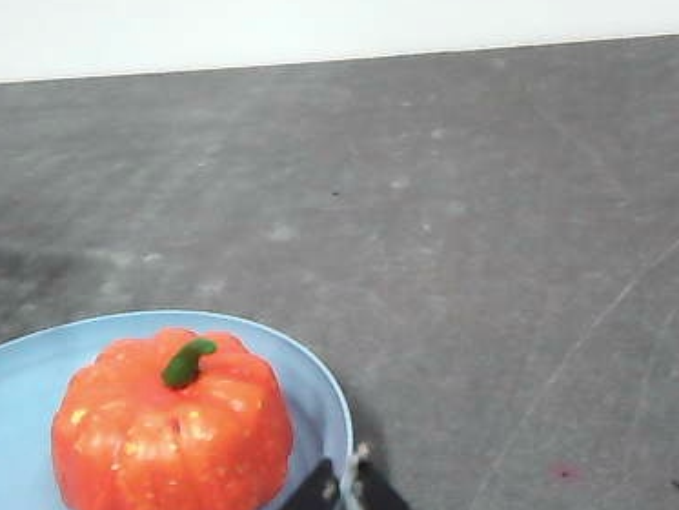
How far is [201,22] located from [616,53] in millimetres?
378

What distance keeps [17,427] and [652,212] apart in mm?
339

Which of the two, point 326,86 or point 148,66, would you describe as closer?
point 326,86

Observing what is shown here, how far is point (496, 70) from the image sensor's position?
70.0 cm

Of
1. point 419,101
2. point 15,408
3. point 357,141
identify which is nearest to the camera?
point 15,408

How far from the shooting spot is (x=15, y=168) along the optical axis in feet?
2.080

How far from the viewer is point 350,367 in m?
0.364

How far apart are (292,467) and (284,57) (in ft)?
1.870

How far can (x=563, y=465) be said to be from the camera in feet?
0.971

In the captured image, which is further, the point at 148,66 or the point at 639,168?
the point at 148,66

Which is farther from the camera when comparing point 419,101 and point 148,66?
point 148,66

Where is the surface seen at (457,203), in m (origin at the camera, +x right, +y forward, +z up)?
(0.070, 0.492, 0.031)

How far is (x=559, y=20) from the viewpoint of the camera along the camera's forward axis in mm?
741

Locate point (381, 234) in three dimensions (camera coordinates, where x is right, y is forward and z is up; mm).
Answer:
(24, 471, 12)

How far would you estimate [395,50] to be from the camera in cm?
78.0

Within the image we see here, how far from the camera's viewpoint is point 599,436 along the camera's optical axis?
30.7cm

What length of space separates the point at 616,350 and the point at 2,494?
0.843 ft

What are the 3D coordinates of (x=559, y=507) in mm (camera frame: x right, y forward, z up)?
(76, 279, -88)

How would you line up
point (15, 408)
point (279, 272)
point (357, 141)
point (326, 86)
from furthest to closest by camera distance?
point (326, 86), point (357, 141), point (279, 272), point (15, 408)

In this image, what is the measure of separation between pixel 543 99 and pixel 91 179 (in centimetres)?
33.6

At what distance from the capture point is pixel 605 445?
302 millimetres

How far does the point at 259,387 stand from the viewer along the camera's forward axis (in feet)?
0.904

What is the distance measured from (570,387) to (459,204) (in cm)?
18.0
